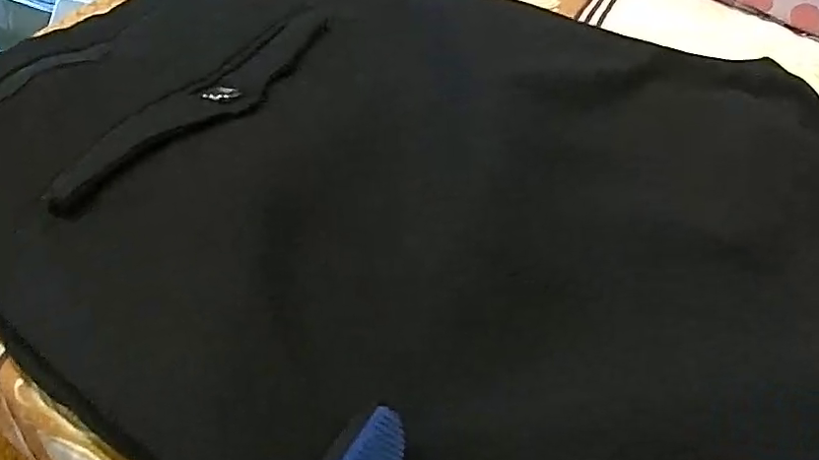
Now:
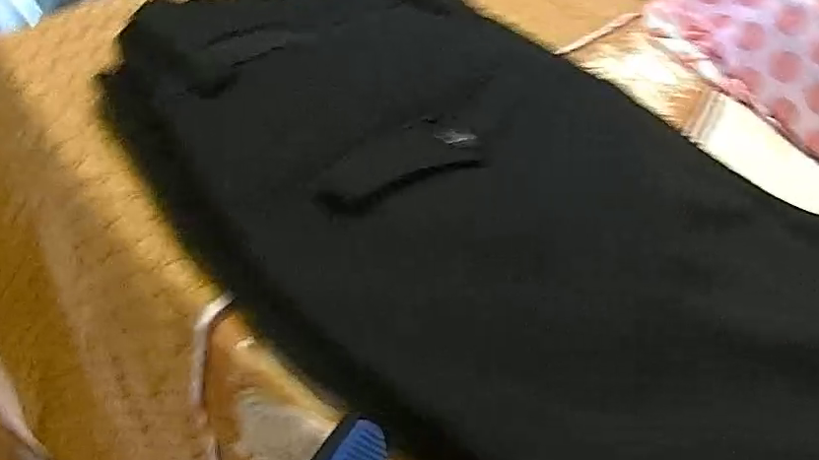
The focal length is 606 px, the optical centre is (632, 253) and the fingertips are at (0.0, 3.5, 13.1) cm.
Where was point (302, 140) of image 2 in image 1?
[43, 153]
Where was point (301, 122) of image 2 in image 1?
[46, 136]
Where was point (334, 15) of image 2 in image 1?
[122, 23]
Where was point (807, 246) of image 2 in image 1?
[739, 98]
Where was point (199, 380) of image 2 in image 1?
[18, 430]
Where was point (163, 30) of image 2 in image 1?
out of view
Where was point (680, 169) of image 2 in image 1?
[543, 48]
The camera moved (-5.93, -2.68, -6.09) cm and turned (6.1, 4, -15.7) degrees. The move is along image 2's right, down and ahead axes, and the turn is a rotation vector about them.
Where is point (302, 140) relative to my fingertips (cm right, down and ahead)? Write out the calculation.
Match in image 1: (43, 153)
Lens distortion: too large to triangulate
Depth: about 15.9 cm
Right of the camera: about -9.8 cm
Down from the camera: about -3.4 cm
Offset = (right, down, depth) - fingertips = (-9.8, -3.4, 15.9) - (0.0, 3.5, 13.1) = (-9.8, -6.9, 2.8) cm
If I closed now, would that point be between the fingertips? no
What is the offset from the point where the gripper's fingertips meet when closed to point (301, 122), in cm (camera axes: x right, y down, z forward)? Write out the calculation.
Match in image 1: (46, 136)
Lens distortion: too large to triangulate
Depth: about 16.3 cm
Right of the camera: about -10.2 cm
Down from the camera: about -4.0 cm
Offset = (right, down, depth) - fingertips = (-10.2, -4.0, 16.3) - (0.0, 3.5, 13.1) = (-10.2, -7.5, 3.2) cm
If I closed now, would that point be between the fingertips? no
